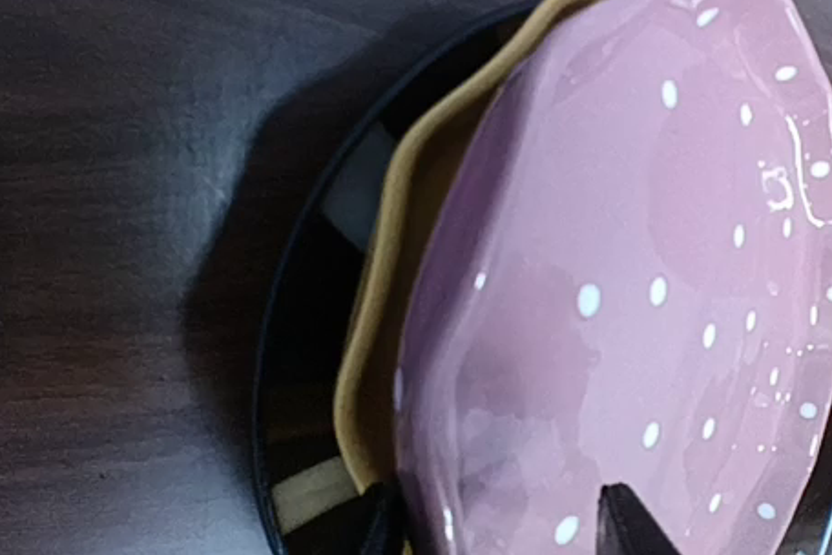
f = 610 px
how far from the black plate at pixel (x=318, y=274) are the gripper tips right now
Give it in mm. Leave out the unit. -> 57
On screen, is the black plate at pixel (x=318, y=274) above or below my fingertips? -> above
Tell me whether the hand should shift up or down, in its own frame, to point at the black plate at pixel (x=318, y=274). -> up
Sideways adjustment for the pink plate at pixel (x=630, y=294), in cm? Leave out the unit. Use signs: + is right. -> 3.0
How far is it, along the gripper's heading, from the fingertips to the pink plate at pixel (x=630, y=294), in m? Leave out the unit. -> 0.053
